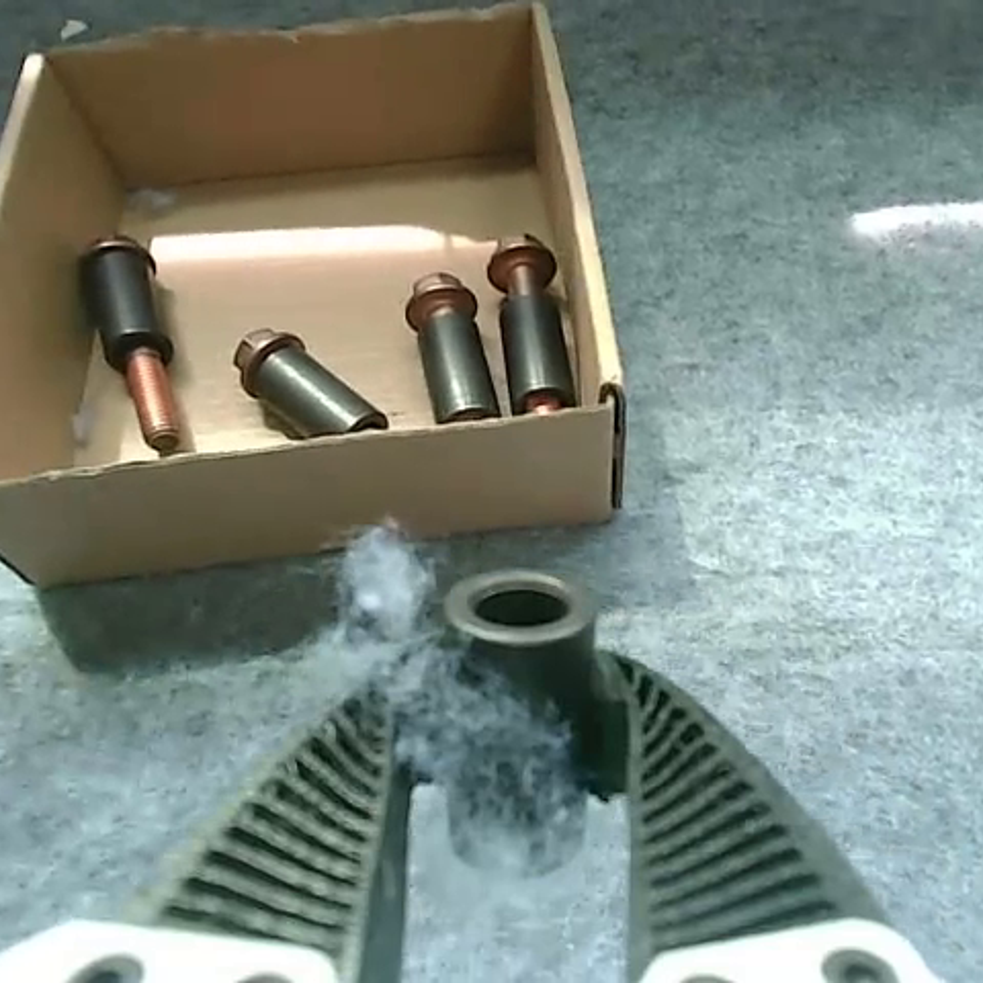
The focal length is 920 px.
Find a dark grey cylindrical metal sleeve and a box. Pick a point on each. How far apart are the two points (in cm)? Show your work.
Dark grey cylindrical metal sleeve: at (537, 363), depth ≈ 24.8 cm
Box: at (295, 173), depth ≈ 31.2 cm
Difference in the image plane ≈ 11.1 cm
Depth difference = 31.2 - 24.8 = 6.4 cm
Distance = sqrt(difference in the image plane^2 + depth difference^2) = sqrt(11.1^2 + 6.4^2) = 12.8 cm
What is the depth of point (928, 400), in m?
0.260
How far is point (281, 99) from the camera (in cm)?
29.0
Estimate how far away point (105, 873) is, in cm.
19.7
